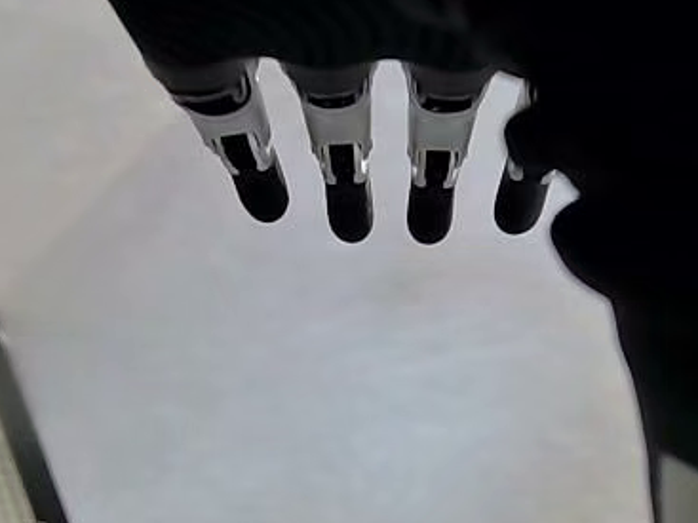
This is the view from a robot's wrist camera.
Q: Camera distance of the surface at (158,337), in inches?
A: approx. 31.6in
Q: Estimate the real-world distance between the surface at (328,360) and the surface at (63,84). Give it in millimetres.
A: approx. 539mm
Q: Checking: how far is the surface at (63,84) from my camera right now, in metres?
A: approx. 0.880m
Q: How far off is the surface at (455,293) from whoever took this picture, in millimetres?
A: approx. 690mm
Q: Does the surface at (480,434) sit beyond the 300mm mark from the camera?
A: yep
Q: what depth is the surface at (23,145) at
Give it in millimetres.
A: approx. 912mm
